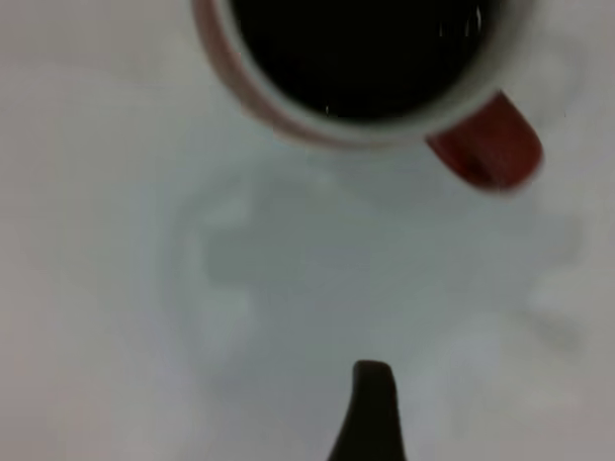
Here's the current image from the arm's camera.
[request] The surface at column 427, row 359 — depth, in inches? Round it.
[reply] About 12 in
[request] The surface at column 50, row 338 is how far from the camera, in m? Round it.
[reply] About 0.26 m
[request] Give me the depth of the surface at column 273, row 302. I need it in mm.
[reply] About 276 mm
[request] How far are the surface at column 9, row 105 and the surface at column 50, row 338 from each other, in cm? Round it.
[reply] About 10 cm
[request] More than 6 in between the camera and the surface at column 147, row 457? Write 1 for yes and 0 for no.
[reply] 1
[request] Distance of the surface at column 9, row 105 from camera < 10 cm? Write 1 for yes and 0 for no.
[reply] 0
